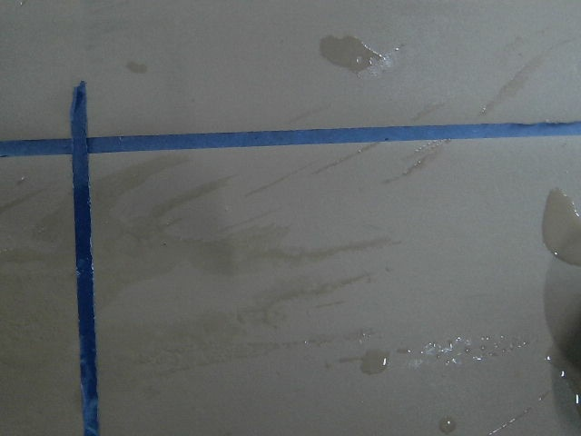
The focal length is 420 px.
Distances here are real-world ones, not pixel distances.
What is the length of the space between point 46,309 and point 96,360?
0.04 metres

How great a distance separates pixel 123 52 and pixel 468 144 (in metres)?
0.24

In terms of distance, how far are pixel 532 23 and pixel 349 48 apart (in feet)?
0.45

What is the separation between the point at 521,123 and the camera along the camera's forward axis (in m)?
0.30

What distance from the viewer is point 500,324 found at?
289 millimetres

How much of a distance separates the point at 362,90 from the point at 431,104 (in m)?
0.05

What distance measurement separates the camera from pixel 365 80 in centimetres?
28.7

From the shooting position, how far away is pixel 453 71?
0.961 feet

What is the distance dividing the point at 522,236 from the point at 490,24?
5.93 inches

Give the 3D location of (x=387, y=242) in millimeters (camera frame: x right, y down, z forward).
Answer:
(65, 15, 284)

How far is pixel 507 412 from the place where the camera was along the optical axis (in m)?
0.29

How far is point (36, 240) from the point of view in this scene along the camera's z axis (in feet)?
0.86

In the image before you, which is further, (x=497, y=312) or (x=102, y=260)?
(x=497, y=312)

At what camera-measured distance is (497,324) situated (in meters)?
0.29

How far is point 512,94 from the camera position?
29.6cm

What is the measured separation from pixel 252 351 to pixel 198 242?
0.08 m

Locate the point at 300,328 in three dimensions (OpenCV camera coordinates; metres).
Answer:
(0.006, 0.071, 0.277)

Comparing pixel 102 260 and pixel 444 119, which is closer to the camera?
pixel 102 260

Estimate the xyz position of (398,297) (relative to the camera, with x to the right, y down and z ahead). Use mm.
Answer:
(72, 52, 284)

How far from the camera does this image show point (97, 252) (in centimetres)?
26.7
